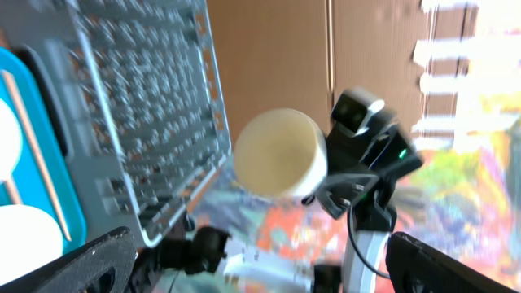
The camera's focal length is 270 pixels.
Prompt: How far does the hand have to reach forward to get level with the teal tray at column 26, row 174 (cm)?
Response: 21.3 cm

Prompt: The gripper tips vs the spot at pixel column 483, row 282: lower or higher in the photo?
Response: higher

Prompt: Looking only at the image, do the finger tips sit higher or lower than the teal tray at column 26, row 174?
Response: lower

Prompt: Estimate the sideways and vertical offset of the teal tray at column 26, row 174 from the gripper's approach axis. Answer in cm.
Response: left: 30.0 cm, then down: 10.7 cm

